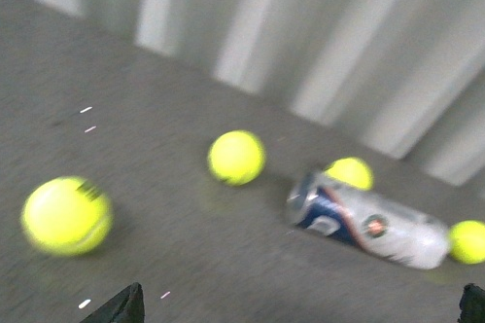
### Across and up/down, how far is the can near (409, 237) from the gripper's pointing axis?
right: 0.176 metres, then down: 0.193 metres

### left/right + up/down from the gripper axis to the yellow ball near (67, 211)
left: 0.164 metres, then down: 0.079 metres

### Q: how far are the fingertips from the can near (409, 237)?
~0.423 metres

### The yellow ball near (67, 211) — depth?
~0.307 metres

